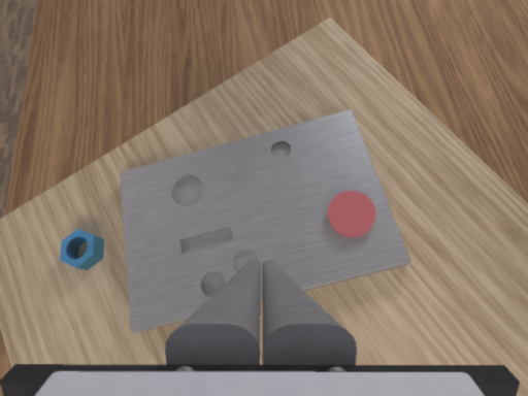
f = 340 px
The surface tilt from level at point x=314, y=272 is 0°.
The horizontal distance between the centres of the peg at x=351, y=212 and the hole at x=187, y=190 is 12 cm.
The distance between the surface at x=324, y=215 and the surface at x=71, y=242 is 19 cm.
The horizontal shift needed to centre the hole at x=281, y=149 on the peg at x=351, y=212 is 7 cm.
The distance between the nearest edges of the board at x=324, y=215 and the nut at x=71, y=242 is 2 cm.
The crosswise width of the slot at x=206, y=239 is 1 cm.
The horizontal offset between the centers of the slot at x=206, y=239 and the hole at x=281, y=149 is 9 cm.
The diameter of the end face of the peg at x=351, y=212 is 3 cm.
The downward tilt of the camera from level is 68°.
